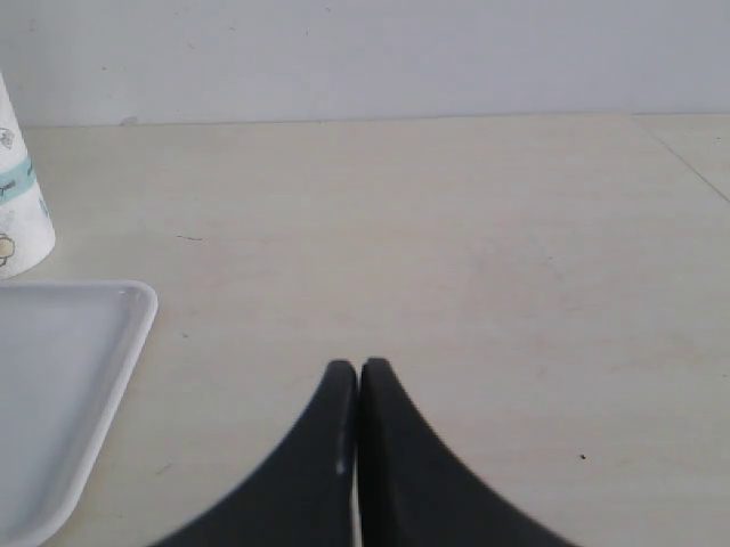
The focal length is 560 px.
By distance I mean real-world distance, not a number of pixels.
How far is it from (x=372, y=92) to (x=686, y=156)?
0.322 m

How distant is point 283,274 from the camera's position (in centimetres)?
41.2

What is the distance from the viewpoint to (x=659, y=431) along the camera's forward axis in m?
0.297

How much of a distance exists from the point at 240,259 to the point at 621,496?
28.9cm

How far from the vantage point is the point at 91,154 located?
58.0cm

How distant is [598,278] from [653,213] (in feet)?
0.369

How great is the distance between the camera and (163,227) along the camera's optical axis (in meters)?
0.466

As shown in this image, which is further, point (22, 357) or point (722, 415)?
point (22, 357)

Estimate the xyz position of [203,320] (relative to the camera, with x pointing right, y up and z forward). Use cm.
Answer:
(-10.6, -4.7, 37.2)

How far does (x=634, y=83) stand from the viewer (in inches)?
24.37

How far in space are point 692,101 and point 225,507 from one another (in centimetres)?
71.2

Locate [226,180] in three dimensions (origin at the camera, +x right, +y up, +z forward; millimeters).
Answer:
(-129, 65, 530)

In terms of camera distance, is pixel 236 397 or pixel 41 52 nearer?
pixel 236 397

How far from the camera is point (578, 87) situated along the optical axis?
62.1cm

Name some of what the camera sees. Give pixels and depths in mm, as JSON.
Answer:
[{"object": "flat white glossy rectangular tray", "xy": [57, 400], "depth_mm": 320}]

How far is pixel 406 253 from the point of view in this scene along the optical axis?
43.0 centimetres

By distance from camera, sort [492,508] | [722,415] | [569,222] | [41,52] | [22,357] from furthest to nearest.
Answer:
[41,52] > [569,222] > [22,357] > [722,415] > [492,508]

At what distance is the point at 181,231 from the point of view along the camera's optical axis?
0.459 m
